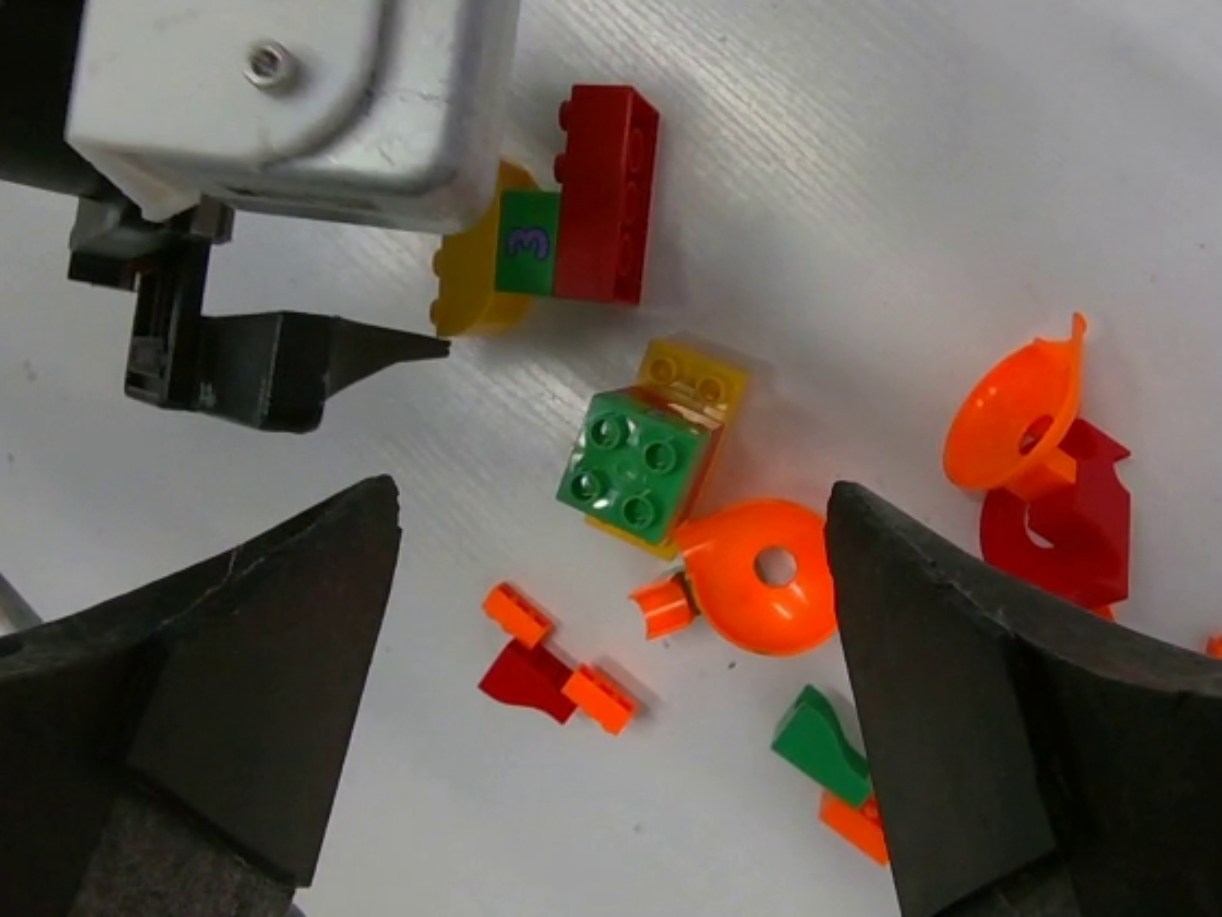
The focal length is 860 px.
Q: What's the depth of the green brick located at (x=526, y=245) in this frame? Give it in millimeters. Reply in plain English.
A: The distance from the camera to the green brick located at (x=526, y=245) is 261 millimeters.
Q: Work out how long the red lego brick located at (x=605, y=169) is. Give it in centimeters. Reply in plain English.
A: The estimate for the length of the red lego brick located at (x=605, y=169) is 6.3 centimeters.
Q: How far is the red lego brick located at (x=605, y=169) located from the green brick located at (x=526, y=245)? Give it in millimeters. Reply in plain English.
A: Measured point to point, the red lego brick located at (x=605, y=169) and the green brick located at (x=526, y=245) are 33 millimeters apart.
